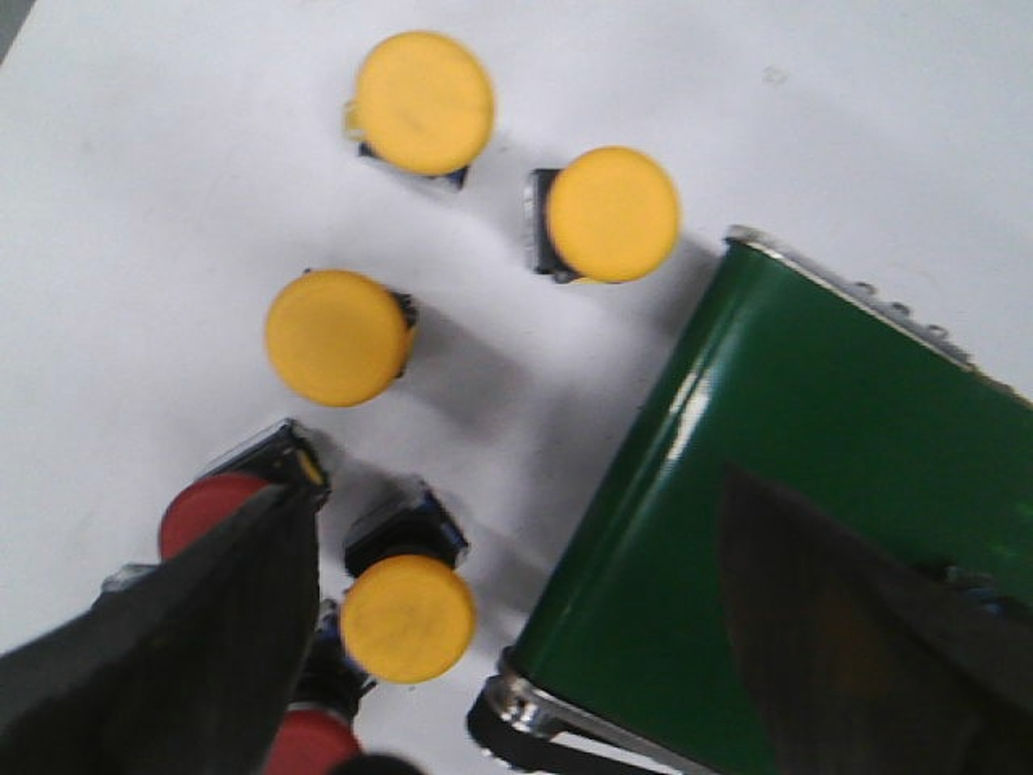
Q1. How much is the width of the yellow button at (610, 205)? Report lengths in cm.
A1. I'd put it at 3.8 cm.

